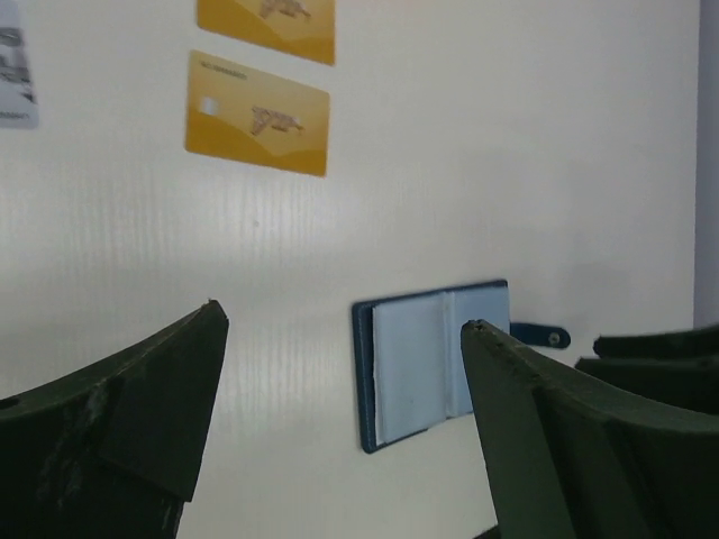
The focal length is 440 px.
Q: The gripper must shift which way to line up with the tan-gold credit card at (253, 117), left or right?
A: Left.
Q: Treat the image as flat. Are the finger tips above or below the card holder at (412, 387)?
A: Above.
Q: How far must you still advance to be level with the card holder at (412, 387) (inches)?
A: 2.2in.
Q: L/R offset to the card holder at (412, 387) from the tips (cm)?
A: Right by 4.2cm.
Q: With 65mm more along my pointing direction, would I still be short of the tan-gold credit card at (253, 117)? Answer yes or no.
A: Yes.
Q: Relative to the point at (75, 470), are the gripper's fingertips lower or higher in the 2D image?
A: Higher.
